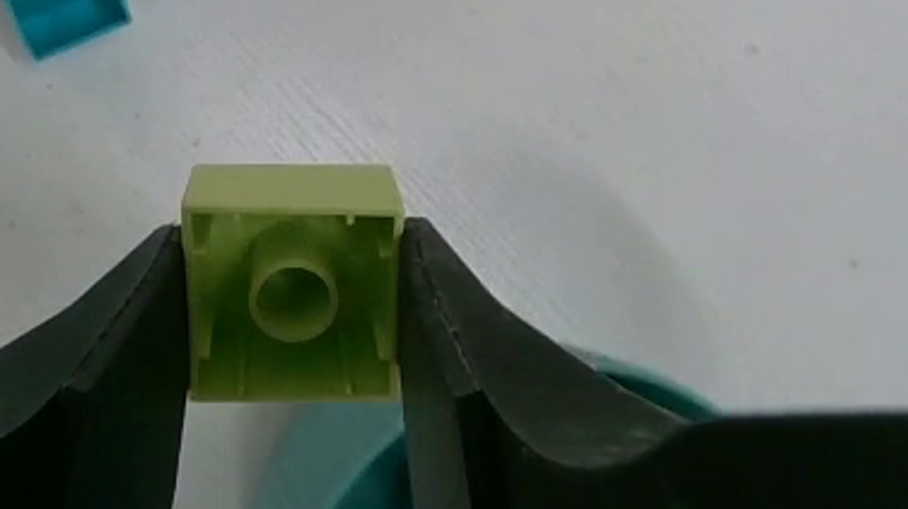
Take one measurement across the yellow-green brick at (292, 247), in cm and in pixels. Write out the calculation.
True size: about 3.6 cm
Edges: (292, 167), (292, 396)
Size in the image = 396 - 167 = 229 px
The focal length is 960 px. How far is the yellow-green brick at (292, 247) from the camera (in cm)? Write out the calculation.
Depth = focal length * true size / size in the image = 960 * 3.6 / 229 = 15.1 cm
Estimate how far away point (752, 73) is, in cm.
36.0
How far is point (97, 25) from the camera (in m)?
0.29
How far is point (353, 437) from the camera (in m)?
0.24
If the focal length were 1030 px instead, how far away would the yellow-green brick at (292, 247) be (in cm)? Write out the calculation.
Depth = focal length * true size / size in the image = 1030 * 3.6 / 229 = 16.2 cm
